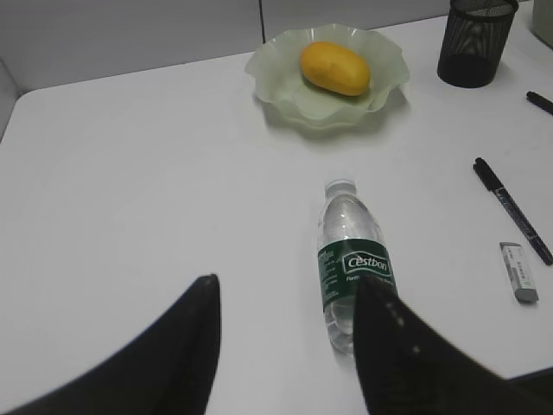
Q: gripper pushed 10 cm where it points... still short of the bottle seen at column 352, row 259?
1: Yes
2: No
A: 1
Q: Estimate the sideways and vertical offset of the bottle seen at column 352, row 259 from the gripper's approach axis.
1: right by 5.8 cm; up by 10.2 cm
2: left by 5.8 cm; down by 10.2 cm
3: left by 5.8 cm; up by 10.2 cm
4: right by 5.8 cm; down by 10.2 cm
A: 4
